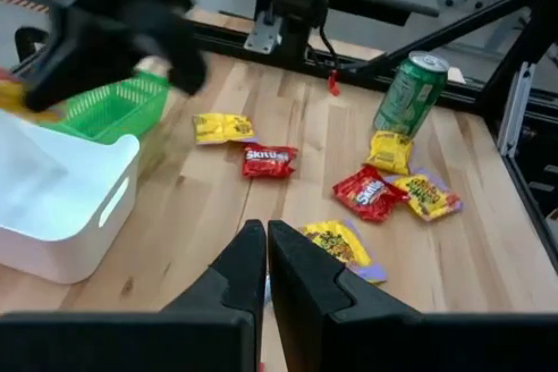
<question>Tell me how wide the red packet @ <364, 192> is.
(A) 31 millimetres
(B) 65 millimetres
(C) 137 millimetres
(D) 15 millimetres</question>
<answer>B</answer>
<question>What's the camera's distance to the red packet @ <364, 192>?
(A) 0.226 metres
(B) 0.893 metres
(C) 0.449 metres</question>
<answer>C</answer>
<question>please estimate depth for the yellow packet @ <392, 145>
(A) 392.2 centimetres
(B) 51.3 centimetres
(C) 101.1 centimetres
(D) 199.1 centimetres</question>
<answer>B</answer>
